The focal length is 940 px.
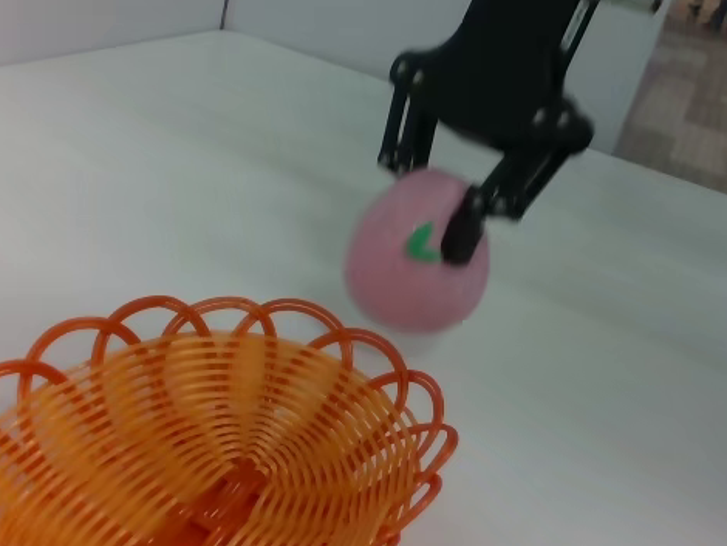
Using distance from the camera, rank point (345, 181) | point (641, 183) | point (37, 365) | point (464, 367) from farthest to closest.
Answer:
1. point (641, 183)
2. point (345, 181)
3. point (464, 367)
4. point (37, 365)

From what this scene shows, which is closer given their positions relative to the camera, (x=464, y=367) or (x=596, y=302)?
(x=464, y=367)

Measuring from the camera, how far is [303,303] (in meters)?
0.336

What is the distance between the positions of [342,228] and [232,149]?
0.115m

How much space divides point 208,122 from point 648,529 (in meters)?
0.405

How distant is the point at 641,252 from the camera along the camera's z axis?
0.600 m

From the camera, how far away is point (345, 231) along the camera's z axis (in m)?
0.520

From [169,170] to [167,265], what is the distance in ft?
0.391

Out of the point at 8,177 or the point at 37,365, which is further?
the point at 8,177

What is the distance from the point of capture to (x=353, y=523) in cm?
27.7

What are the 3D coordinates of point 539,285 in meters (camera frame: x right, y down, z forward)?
(0.096, 0.007, 0.517)

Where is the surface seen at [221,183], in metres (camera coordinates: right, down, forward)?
(-0.082, -0.052, 0.541)

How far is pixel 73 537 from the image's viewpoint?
262mm

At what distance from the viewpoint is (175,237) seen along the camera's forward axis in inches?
18.27

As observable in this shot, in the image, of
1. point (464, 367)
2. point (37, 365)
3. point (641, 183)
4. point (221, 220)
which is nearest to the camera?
point (37, 365)

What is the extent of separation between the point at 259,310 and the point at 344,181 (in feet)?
0.919

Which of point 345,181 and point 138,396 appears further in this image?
point 345,181

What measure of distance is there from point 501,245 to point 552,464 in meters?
0.213

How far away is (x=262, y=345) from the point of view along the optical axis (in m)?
0.318

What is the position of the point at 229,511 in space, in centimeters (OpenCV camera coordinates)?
(-4.0, 7.2, 28.6)

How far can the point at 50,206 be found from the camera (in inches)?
18.18

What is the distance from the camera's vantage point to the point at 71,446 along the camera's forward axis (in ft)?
0.896

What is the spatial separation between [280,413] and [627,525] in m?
0.132
